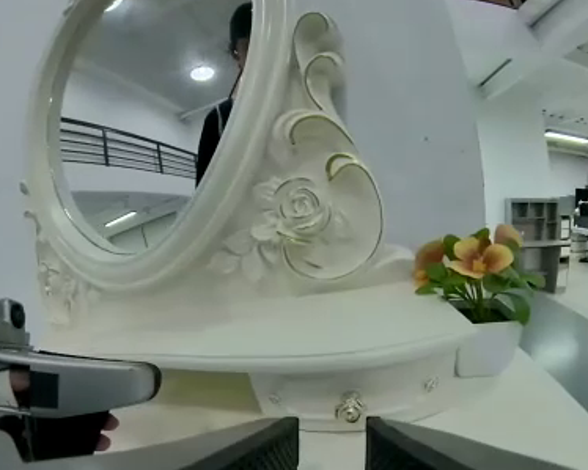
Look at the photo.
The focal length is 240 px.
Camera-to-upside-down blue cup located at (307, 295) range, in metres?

I can't see the upside-down blue cup here.

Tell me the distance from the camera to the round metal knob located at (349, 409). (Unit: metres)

Maybe 0.142 metres.

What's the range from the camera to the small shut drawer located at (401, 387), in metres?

I'd estimate 0.136 metres.

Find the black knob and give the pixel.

There isn't a black knob in this view.

